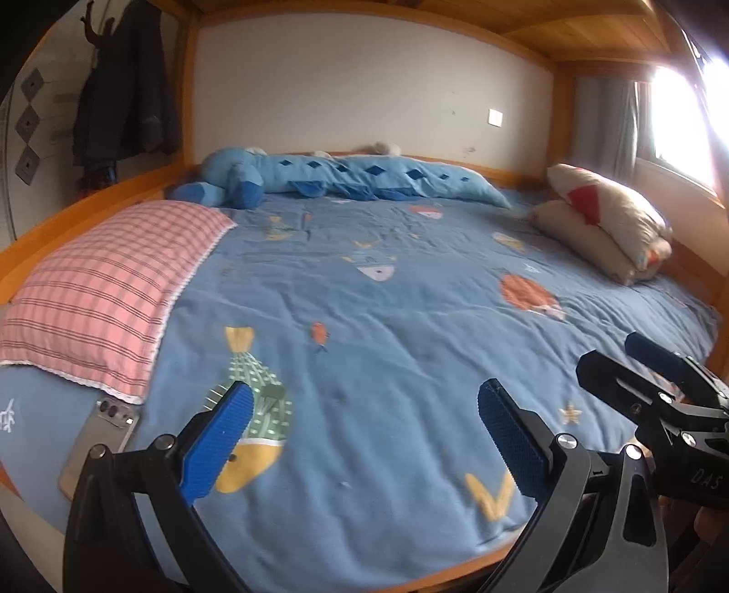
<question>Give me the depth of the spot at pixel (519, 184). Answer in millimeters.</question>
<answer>1362 mm.</answer>
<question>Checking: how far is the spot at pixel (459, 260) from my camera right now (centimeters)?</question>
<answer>64 cm.</answer>
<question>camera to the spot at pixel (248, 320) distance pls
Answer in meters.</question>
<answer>0.38 m.</answer>
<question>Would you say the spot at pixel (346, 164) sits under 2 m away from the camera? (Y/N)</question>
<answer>Y.</answer>
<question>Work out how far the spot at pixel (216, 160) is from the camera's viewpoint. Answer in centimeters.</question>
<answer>88 cm.</answer>
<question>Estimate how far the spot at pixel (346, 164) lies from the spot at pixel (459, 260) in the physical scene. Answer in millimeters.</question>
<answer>703 mm.</answer>
